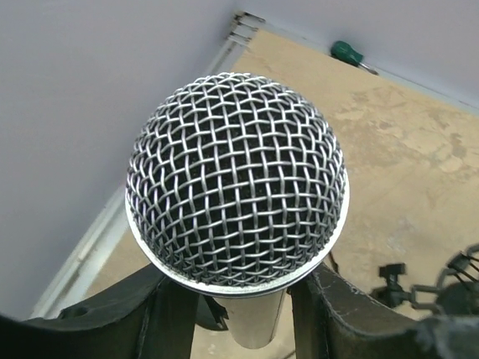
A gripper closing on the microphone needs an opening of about fifty-four millimetres.
